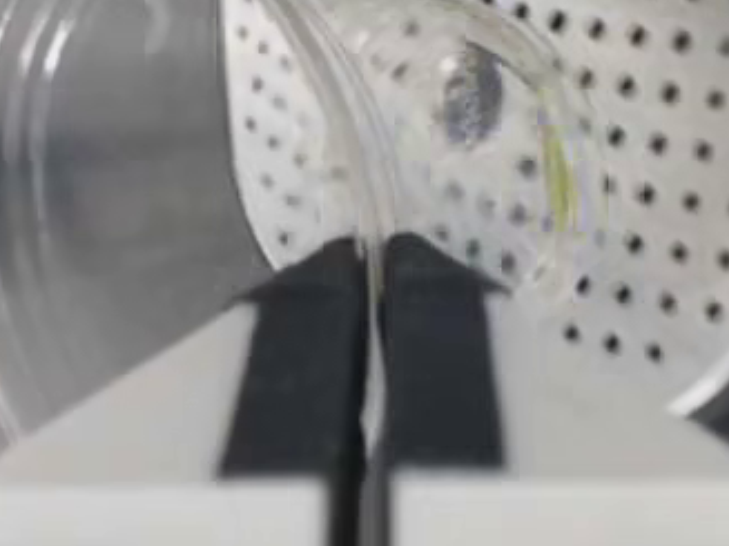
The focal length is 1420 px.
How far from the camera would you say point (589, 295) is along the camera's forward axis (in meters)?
0.253

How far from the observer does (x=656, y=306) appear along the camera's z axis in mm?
246

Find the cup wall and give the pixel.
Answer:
[114,157]

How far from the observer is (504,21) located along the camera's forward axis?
0.257 metres

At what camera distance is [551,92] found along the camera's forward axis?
0.819 ft

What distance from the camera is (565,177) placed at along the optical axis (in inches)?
9.67

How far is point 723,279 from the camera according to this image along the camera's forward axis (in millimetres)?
236

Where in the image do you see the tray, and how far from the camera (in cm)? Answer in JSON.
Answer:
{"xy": [714, 112], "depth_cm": 23.6}

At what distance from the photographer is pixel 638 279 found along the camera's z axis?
0.815 feet
